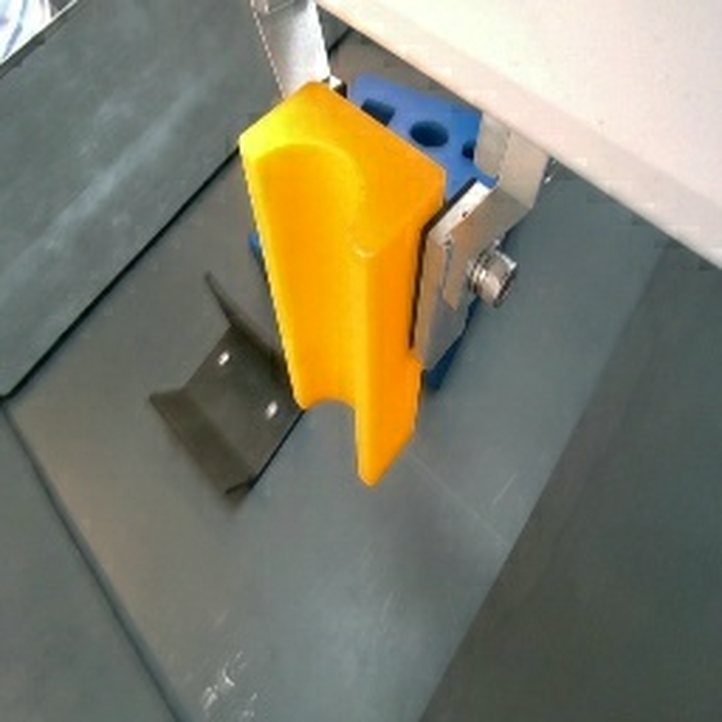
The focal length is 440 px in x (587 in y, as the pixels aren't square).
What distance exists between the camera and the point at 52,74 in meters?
0.514

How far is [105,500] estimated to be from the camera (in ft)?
1.428

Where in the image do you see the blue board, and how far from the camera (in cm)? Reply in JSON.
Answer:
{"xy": [427, 128], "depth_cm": 49.9}

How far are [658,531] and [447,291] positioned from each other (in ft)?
0.829

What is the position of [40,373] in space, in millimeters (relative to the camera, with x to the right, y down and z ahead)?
(-365, 11, 510)

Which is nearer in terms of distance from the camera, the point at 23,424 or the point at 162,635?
the point at 162,635

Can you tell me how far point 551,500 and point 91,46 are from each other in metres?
0.630

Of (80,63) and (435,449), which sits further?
(80,63)

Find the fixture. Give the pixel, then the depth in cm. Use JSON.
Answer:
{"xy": [232, 401], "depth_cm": 44.7}

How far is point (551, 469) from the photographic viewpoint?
380mm

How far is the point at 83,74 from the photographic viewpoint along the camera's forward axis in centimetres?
52.5

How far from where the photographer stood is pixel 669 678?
0.226 m

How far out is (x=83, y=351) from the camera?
0.512 metres

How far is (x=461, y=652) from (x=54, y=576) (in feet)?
1.150

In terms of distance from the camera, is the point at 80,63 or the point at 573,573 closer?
the point at 573,573

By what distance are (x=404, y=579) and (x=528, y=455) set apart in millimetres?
136

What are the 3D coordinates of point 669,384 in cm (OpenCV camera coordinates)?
(24.4, 1.4, 33.5)

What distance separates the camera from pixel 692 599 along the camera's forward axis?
0.786 feet

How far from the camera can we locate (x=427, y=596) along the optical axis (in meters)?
0.358
